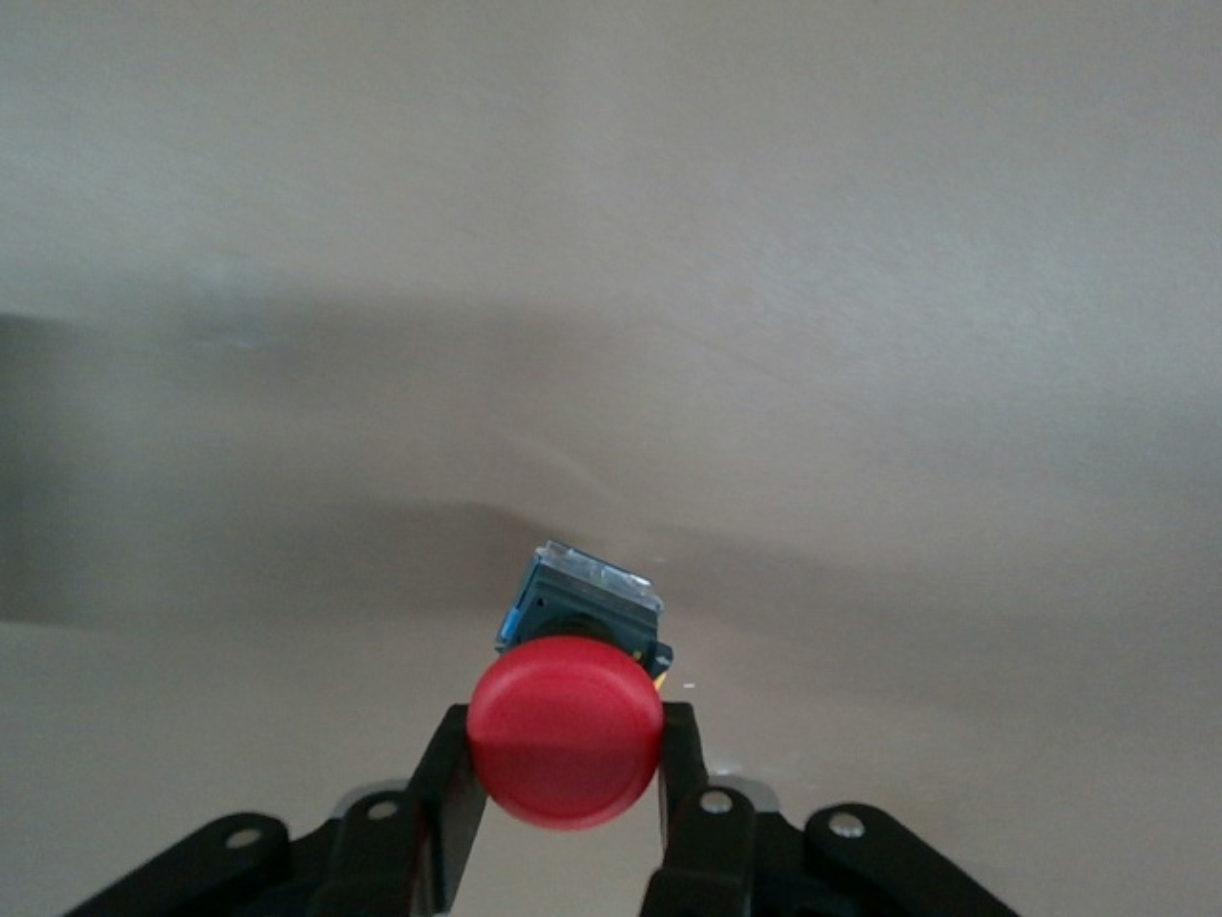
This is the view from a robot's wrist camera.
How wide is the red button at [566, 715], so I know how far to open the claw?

The width of the red button at [566, 715] is 38 millimeters.

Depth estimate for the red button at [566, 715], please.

From where the picture was taken, the red button at [566, 715] is about 147 millimeters away.

